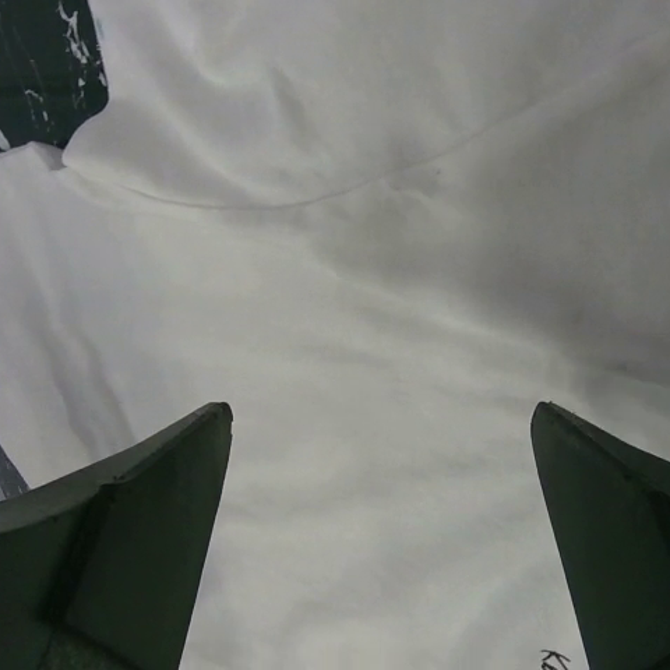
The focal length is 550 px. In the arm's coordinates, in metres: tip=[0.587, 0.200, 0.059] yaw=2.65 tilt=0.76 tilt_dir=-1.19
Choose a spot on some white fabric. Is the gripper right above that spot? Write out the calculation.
White fabric: at (398, 224)
Spot straight below the gripper: (454, 358)
Error right in the image ≈ -0.020 m
Error up in the image ≈ 0.042 m
Image right, in the arm's axes = (cos(yaw), sin(yaw)) = (cos(2.65), sin(2.65)) = (-0.882, 0.472)
Image up, in the arm's axes = (-sin(yaw), cos(yaw)) = (-0.472, -0.882)
Move = error right * image right + error up * image up = -0.020 * (-0.882, 0.472) + 0.042 * (-0.472, -0.882) = (-0.002, -0.046) m
Target = tip + move = (0.587, 0.200) + (-0.002, -0.046) = (0.585, 0.154) m
Distance to move = sqrt((-0.002)^2 + (-0.046)^2) = 0.046 m
Lined up (within 0.02 m)? 0.046 >= 0.02, so no
